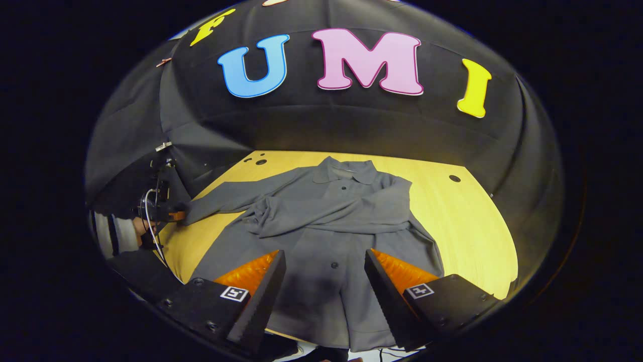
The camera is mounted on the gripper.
What distance separates the spot at pixel (262, 269) from the camera?
10.2 cm.
So which is further, the spot at pixel (255, 266) or the spot at pixel (424, 138)?
That would be the spot at pixel (424, 138).
Need depth of the spot at pixel (393, 223) from the camera.
Depth: 32.7 cm.
Distance of the spot at pixel (424, 138) relative to the spot at pixel (407, 241)?
My estimate is 47.6 cm.
I want to know how far the spot at pixel (407, 241) is from the camera.
Looks like 29.4 cm.
Say the depth of the spot at pixel (319, 162).
I'd say 63.7 cm.
